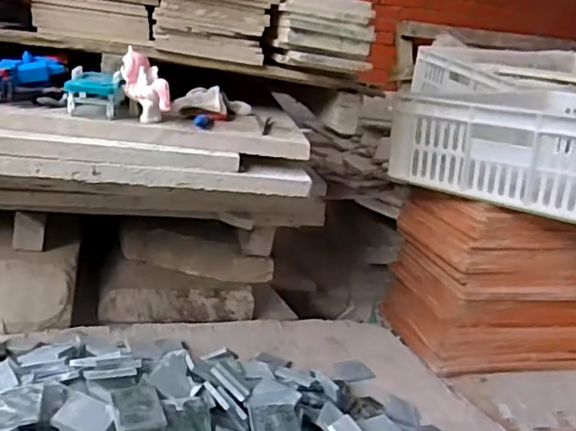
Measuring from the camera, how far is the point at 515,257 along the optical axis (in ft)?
3.19

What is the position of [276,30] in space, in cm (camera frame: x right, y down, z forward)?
(-1.5, -25.5, 83.7)

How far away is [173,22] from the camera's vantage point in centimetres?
80.3

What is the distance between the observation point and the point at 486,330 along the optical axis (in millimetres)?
1036

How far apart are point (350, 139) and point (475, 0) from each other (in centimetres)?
99.8

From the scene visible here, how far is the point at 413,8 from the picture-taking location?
7.549ft

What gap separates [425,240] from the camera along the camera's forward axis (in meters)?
1.06

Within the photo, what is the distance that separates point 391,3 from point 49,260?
1787 millimetres

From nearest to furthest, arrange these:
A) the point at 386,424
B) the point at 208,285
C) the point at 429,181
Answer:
the point at 386,424
the point at 429,181
the point at 208,285

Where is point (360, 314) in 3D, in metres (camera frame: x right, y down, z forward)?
(0.154, 0.210, 1.293)

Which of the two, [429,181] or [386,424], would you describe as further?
[429,181]

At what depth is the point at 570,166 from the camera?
81.7 centimetres

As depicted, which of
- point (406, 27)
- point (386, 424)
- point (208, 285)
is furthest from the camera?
point (406, 27)

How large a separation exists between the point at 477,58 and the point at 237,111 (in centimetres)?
95.4

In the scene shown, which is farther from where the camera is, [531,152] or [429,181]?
[429,181]

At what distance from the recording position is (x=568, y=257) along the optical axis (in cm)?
101.8

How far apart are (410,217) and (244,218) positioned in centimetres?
32.8

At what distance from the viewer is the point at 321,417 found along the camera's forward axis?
688 mm

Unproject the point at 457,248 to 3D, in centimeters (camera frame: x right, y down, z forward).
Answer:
(26.6, 5.2, 96.4)

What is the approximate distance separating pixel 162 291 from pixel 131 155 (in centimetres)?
40.9

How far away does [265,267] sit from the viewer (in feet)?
3.62

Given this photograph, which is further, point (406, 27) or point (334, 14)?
point (406, 27)

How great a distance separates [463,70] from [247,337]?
850 millimetres
